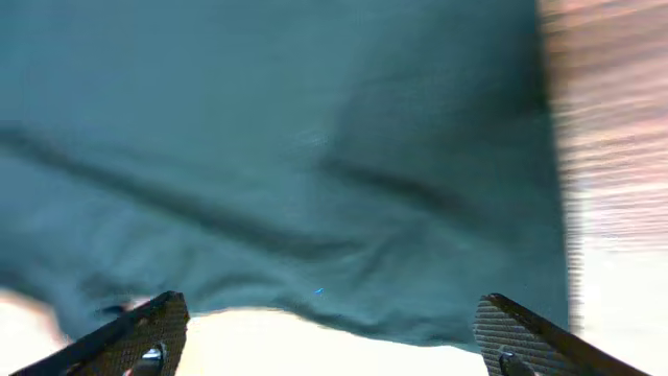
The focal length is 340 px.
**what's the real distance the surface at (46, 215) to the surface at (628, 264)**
41.7cm.

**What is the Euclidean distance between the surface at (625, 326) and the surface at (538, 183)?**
8.5cm.

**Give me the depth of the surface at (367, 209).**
17.2cm.

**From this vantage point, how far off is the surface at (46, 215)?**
30.5cm.

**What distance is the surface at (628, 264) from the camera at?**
13.9cm.

